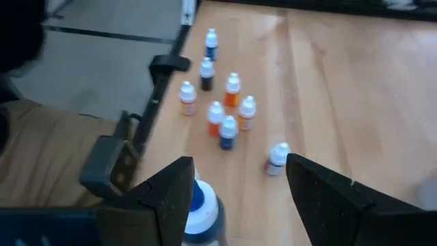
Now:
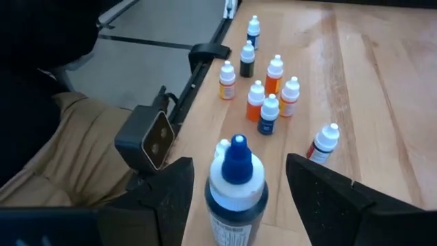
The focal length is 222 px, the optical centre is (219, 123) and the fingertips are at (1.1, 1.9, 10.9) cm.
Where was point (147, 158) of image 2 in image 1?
[114, 187]
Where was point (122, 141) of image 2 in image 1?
[88, 177]
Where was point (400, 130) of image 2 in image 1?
[342, 137]
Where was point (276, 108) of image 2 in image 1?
[233, 128]
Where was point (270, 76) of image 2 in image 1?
[228, 91]
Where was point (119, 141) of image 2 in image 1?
[85, 178]
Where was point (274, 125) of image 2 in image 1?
[234, 140]
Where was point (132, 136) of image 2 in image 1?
[98, 170]
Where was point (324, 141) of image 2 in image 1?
[276, 157]
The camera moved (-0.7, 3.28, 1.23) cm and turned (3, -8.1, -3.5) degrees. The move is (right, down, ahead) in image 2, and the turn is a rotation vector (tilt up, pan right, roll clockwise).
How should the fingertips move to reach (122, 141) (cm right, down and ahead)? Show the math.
Match in image 1: (88, 177)
Lens distortion: small
With the camera's turn undone = (88, 177) rotated by (-3, 8.1, 3.5) degrees = (123, 178)
Disparity in y = 178 - 141 = 37 px
Pixels from centre = 178 - 123 = 55 px
Depth = (focal length * move down - pixels from centre * move ahead) / disparity = (222 * 3.28 - 55 * 1.23) / 37 = (728.16 - 67.65) / 37 = 660.51 / 37 = 17.9 cm
Right of the camera = (x - centre x) * depth / focal length = (122 - 219) * 17.9 / 222 = -7.8 cm
Down from the camera = (y - centre y) * depth / focal length = (141 - 123) * 17.9 / 222 = 1.5 cm
From the fingertips = (right, down, depth) - fingertips = (-7.8, 1.5, 17.9) - (1.1, 1.9, 10.9) = (-8.9, -0.4, 7.0) cm
If I closed now, would that point be between the fingertips? no
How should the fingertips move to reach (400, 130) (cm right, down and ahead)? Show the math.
Match in image 1: (342, 137)
Lens distortion: small
With the camera's turn undone = (342, 137) rotated by (-3, 8.1, 3.5) degrees = (386, 160)
Disparity in y = 160 - 130 = 30 px
Pixels from centre = 160 - 123 = 37 px
Depth = (focal length * move down - pixels from centre * move ahead) / disparity = (222 * 3.28 - 37 * 1.23) / 30 = (728.16 - 45.51) / 30 = 682.65 / 30 = 22.8 cm
Right of the camera ≈ 18.8 cm
Down from the camera ≈ 0.7 cm
From the fingertips = (right, down, depth) - fingertips = (18.8, 0.7, 22.8) - (1.1, 1.9, 10.9) = (17.7, -1.2, 11.9) cm
If I closed now, would that point be between the fingertips? no
